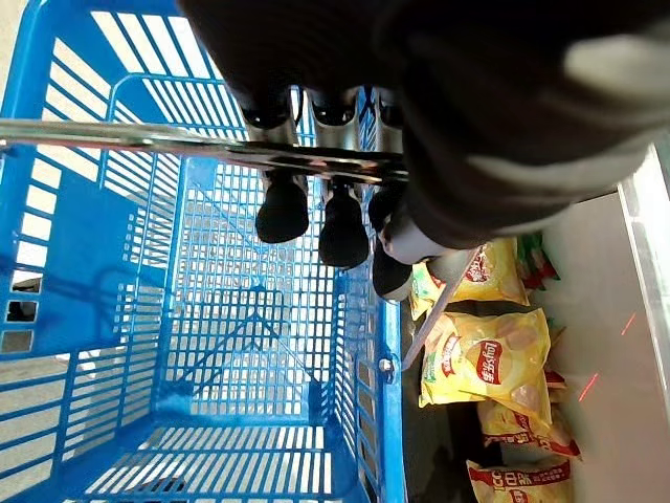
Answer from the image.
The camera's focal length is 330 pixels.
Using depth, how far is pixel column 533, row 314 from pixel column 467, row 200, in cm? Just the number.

62.5

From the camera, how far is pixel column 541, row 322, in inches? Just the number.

22.8

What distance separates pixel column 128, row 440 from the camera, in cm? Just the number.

31.7

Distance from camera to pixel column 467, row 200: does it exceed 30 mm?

Yes

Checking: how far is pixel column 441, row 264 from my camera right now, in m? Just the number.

0.119

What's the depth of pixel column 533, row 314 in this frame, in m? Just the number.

0.595

